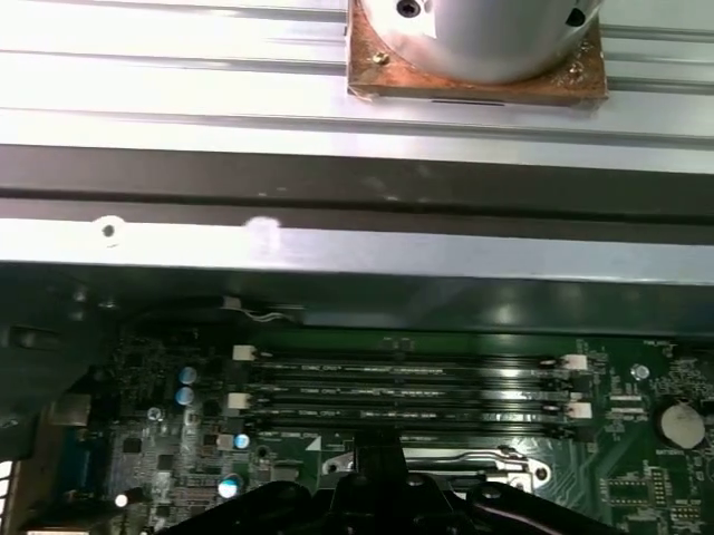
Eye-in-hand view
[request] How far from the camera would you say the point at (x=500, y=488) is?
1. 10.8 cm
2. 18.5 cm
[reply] 1
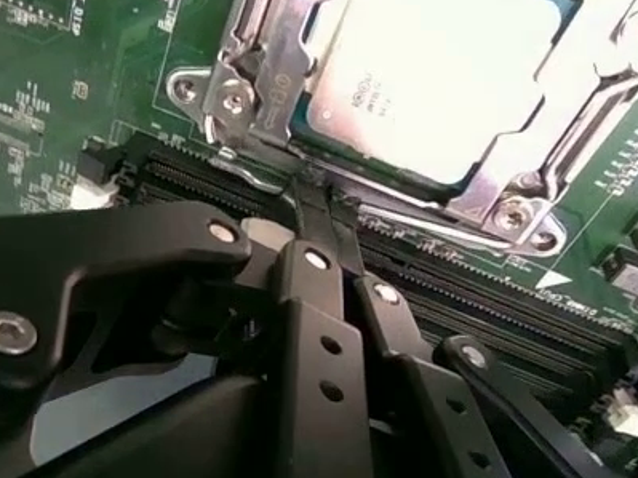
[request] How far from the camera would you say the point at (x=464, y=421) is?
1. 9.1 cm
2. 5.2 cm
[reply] 1
